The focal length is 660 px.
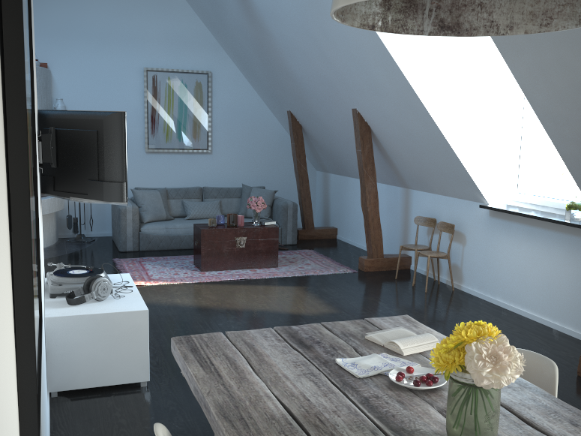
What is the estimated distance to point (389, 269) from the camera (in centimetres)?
783

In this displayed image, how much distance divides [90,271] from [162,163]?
5.38 m

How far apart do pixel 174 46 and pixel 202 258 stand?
12.2ft

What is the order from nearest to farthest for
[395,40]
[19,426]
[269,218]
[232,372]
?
[19,426]
[232,372]
[395,40]
[269,218]

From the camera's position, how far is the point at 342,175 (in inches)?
384

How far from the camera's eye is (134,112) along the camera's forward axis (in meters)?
9.66

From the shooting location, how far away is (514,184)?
251 inches

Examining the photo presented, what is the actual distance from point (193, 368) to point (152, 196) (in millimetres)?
6791

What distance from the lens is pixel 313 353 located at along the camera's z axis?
2.60 metres

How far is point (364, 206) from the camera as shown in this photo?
770 cm

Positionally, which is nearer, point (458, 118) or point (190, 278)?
point (458, 118)

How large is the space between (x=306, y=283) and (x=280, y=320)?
1.40m

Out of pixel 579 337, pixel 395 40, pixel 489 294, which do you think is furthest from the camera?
pixel 489 294

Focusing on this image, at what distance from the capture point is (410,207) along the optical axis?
25.9 feet

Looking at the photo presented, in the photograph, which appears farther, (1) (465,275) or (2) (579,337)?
(1) (465,275)

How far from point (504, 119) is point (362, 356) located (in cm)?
443

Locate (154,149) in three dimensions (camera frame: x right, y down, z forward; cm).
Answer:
(-197, -99, 979)

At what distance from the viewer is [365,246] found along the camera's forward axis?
9.09 metres

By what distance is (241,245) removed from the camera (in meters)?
7.66

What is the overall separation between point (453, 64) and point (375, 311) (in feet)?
7.82

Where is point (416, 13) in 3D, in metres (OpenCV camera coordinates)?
(0.38, -0.62, 2.02)

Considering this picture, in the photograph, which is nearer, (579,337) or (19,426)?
(19,426)

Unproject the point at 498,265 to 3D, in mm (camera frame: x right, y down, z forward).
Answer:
(2011, 455, 6333)
